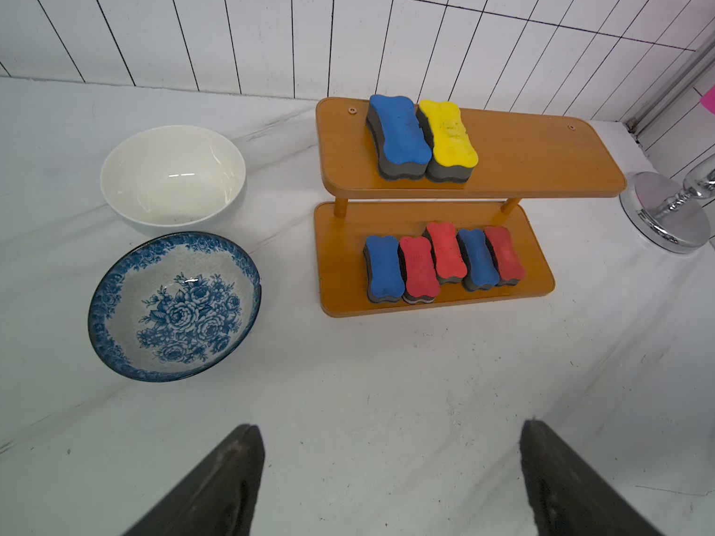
Q1. Estimate how far the yellow eraser at (447, 136) sits to the left or right of the gripper tips.
A1. 5.2 cm right to line up with the yellow eraser at (447, 136).

Q2. The white bowl at (173, 178) — how much sideways and how much up or down to line up?
A2. Just 22.2 cm left and 0.5 cm up.

Q3. Which one, up or down in the camera frame, makes the tool point straight at the blue eraser at (398, 132)?
A3. Go up to aim at the blue eraser at (398, 132).

Q4. Is the blue-flowered bowl at (173, 306) less than 41 cm from the gripper's fingertips?
A4. yep

Q5. Operator question: is the blue eraser at (398, 132) on the right of the gripper?
A5. yep

Q6. Given the gripper's current pointing direction, how far ahead of the fingertips is the yellow eraser at (447, 136)?
A6. 19.8 cm or so.

Q7. The white bowl at (173, 178): how far in front of the fingers, along the direction the hand points?
A7. 27.3 cm in the pointing direction.

Q8. How much up or down, in tool terms, separates the jaws' aim from the yellow eraser at (447, 136)?
A8. You need 5.4 cm up.

